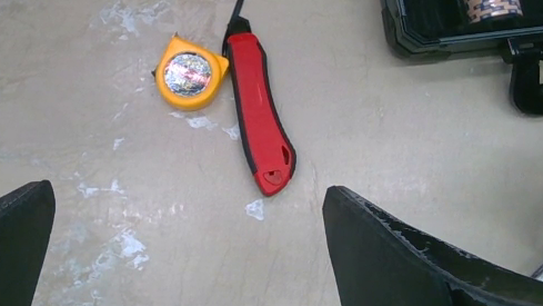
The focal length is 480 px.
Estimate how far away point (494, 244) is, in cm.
38.8
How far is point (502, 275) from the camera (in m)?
0.079
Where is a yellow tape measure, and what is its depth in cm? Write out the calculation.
Pixel: (193, 67)
Endpoints: (175, 105), (202, 47)
Apparent span = sqrt((202 - 175)^2 + (105 - 47)^2) = 64 px
Real span: about 5.6 cm
Depth = focal length * real span / apparent span = 480 * 5.6 / 64 = 42.0 cm
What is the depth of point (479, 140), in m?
0.406
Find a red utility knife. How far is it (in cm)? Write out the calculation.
Pixel: (269, 149)
Endpoints: (232, 14), (279, 190)
Apparent span = sqrt((279 - 232)^2 + (190 - 14)^2) = 182 px
Real span: about 16.4 cm
Depth = focal length * real span / apparent span = 480 * 16.4 / 182 = 43.3 cm
